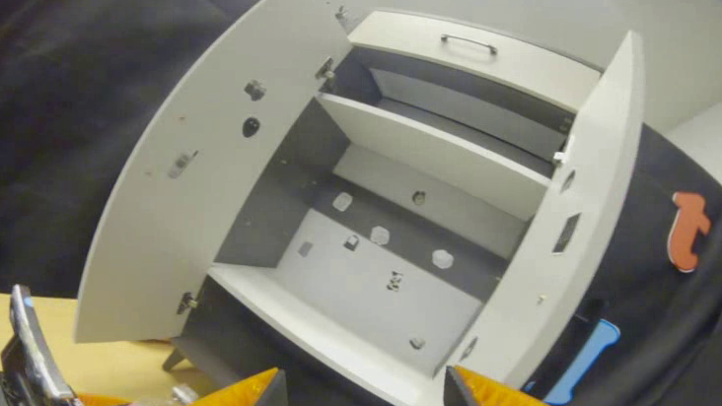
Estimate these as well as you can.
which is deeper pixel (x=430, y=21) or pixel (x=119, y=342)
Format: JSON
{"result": "pixel (x=430, y=21)"}
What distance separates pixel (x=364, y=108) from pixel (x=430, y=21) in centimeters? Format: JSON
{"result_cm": 28.5}
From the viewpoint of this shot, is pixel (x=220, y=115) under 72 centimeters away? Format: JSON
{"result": true}
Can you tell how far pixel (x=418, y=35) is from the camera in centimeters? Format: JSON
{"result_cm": 56.2}
